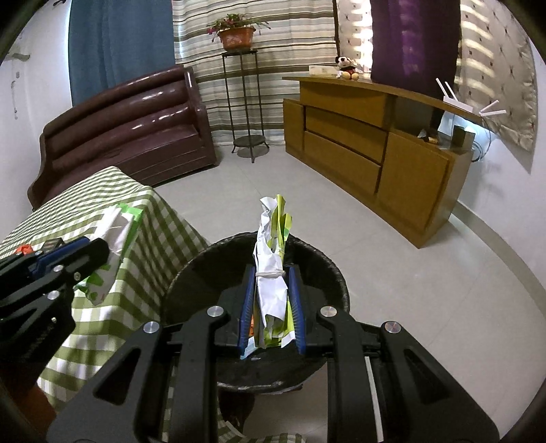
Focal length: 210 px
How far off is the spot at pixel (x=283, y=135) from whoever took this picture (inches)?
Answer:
72.9 in
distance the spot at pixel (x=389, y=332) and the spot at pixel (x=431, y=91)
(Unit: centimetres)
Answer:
134.5 cm
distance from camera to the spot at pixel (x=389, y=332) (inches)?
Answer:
2.4 in
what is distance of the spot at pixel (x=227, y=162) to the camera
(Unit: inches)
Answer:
68.2 in
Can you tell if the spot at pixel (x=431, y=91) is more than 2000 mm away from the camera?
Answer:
no
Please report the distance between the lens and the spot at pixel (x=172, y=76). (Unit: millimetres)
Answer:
1515 mm
